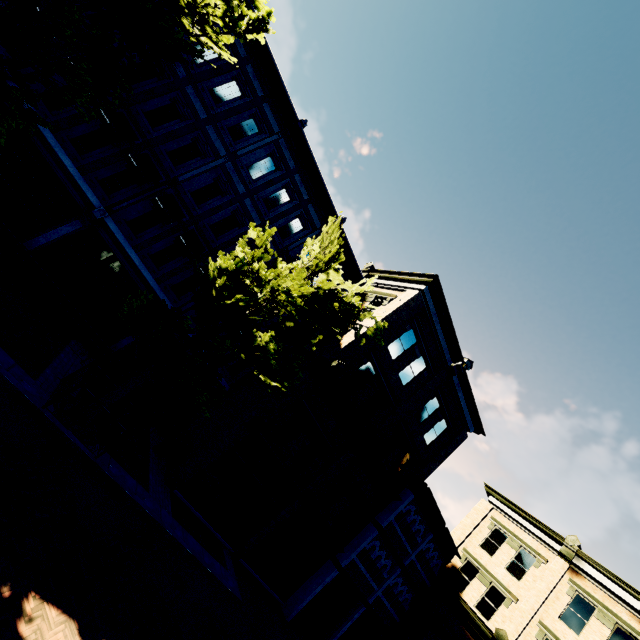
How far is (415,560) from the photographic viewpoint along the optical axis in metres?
19.6

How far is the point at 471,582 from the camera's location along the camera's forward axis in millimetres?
20391

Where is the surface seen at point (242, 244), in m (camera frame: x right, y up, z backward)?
(-2.35, 2.29, -9.71)

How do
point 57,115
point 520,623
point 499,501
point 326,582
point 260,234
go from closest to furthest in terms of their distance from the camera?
point 260,234
point 57,115
point 326,582
point 520,623
point 499,501

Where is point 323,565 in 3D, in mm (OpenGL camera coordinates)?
(186, -13018, -16969)

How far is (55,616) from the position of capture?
531 centimetres

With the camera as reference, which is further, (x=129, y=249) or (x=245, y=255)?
(x=129, y=249)

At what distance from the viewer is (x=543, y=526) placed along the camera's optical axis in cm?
2080

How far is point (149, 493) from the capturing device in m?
10.6

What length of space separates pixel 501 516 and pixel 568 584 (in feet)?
15.3

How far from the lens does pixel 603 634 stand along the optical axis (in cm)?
1650

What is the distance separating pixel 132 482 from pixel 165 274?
8.61 meters

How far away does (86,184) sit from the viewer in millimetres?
12680

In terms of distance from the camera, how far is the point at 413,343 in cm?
1722

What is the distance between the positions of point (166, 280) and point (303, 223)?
7514 mm

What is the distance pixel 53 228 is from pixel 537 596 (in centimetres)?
3080

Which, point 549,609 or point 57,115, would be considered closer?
point 57,115

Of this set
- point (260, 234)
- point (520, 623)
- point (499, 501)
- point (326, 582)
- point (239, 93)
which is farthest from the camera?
point (499, 501)

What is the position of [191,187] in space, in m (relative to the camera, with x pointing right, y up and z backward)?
(-5.88, 6.06, -14.64)

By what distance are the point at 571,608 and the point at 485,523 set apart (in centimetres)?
568

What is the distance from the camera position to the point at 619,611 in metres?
16.9

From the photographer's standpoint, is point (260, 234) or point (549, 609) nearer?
point (260, 234)

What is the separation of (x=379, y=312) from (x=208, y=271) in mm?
9251
